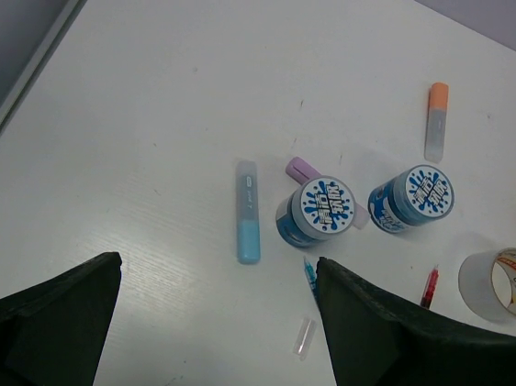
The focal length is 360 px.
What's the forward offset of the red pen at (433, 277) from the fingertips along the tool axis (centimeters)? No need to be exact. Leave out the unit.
15
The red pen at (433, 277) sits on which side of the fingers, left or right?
right
